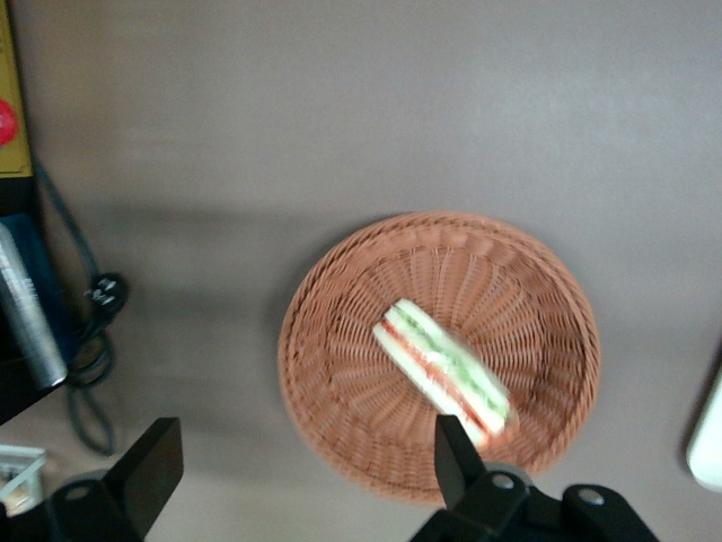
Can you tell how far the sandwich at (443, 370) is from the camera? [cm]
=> That's 35.6 centimeters.
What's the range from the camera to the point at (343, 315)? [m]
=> Roughly 0.438 meters from the viewpoint.
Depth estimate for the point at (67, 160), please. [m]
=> Roughly 0.435 meters from the viewpoint.
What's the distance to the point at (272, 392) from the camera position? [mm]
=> Somewhere near 485 millimeters.
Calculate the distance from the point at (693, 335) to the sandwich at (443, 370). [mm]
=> About 270 millimeters apart.
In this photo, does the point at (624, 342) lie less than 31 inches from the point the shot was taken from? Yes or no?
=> Yes
